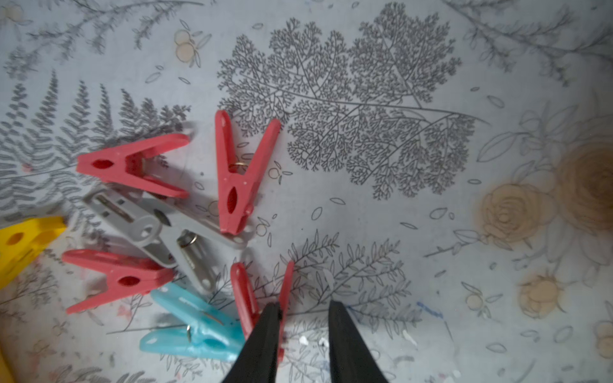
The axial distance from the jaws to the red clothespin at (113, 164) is 1.7 inches.
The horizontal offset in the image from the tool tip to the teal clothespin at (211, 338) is 1.8 inches to the left.
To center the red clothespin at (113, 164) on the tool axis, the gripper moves 3.9 inches to the left and 2.0 inches up.
